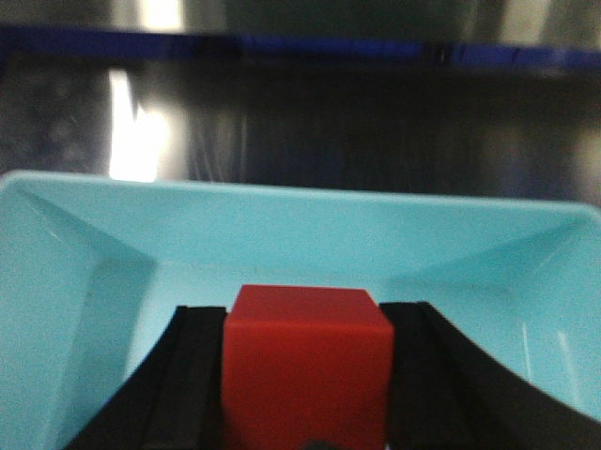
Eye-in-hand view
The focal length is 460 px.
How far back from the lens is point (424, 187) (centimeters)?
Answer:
36.3
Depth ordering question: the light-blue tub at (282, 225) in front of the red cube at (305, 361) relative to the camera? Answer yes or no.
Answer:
no
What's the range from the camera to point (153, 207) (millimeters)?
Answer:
265
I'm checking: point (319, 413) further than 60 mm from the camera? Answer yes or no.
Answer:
yes
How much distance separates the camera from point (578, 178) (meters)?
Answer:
0.366
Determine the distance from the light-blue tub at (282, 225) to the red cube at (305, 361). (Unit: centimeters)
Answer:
18.0
